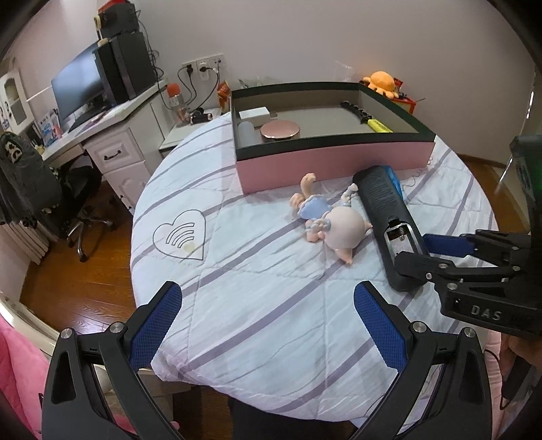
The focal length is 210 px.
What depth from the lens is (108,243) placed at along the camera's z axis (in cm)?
112.6

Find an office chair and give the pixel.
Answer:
(30,182)

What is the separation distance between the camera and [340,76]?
90.4 cm

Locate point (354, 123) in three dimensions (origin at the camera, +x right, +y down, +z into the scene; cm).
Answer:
(16.0, -18.0, 32.4)

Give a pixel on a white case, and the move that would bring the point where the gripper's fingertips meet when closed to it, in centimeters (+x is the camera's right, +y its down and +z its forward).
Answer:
(254, 113), offset (-1.9, -22.3, 19.3)

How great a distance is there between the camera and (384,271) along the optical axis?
0.16 m

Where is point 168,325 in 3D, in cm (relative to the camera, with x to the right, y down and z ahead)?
(-4.9, 5.2, 8.8)

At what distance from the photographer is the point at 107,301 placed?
87.3 centimetres

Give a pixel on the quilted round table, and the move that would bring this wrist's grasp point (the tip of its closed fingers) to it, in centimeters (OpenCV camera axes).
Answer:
[257, 270], offset (-0.7, 0.6, 4.5)

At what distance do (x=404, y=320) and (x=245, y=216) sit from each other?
0.17m

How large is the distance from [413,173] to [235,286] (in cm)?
27.0

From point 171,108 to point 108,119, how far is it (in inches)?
16.56

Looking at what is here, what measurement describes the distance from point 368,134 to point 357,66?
3.788 feet

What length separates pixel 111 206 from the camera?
134.3cm

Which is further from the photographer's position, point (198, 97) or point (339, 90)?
point (198, 97)

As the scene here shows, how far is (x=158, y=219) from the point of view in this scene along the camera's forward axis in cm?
22.2

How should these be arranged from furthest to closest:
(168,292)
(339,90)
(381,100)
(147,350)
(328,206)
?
(339,90)
(381,100)
(328,206)
(168,292)
(147,350)

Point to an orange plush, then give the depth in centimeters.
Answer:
(380, 83), 81.4 centimeters

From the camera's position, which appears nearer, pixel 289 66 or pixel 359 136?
pixel 359 136

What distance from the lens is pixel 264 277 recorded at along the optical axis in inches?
6.74

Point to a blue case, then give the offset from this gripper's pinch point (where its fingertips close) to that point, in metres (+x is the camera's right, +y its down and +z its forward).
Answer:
(395, 179), offset (0.156, -0.087, 0.082)

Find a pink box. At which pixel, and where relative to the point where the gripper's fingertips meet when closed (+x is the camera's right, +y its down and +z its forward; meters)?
(322,166), offset (0.064, -0.099, 0.095)

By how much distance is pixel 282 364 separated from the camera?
125mm
